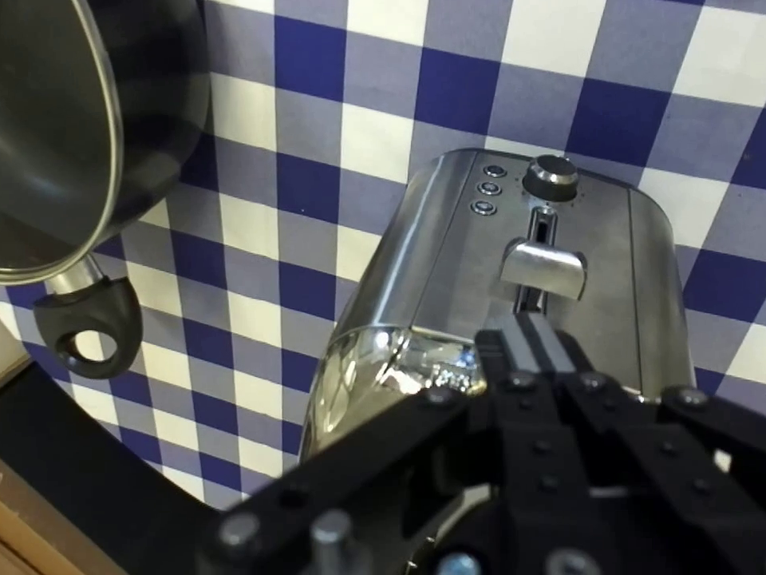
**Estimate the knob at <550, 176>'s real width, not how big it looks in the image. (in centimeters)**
~2.5cm.

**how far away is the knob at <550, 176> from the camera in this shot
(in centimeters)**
~28.0cm.

